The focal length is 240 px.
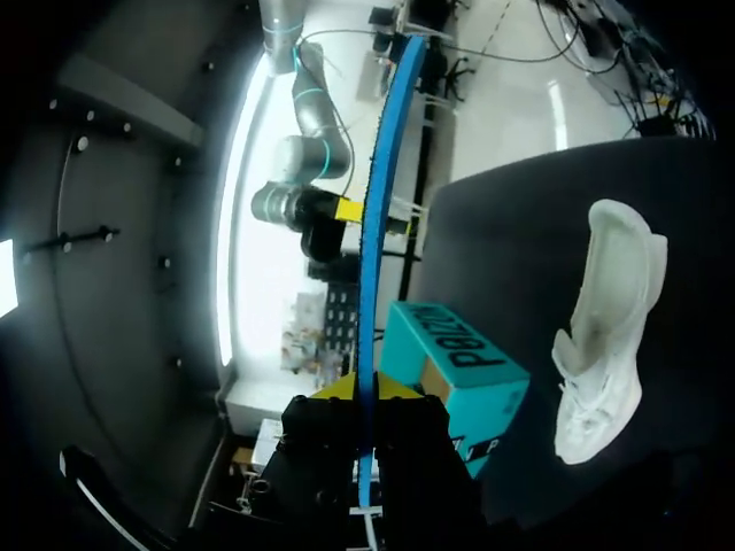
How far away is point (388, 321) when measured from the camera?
0.660m

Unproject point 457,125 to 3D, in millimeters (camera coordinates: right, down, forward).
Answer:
(980, -1700, 2117)

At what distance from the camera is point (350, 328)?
2.919m

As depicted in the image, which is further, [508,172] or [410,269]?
[410,269]

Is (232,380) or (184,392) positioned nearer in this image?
(184,392)

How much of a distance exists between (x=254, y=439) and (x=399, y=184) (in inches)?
175.23

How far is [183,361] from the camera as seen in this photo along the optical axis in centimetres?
276.4

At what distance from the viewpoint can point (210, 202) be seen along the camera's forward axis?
2.499 meters

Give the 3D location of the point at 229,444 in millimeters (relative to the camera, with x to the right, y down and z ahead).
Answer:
(-2274, 2679, 2824)

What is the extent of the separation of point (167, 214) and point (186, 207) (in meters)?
0.298

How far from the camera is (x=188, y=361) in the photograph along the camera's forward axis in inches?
111.55

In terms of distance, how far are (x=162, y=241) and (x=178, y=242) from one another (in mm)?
284

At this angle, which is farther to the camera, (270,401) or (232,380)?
(232,380)

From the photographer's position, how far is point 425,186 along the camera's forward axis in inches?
118.68

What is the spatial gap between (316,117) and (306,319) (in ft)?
8.869

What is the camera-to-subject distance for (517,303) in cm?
37.7

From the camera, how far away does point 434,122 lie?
108.23 inches
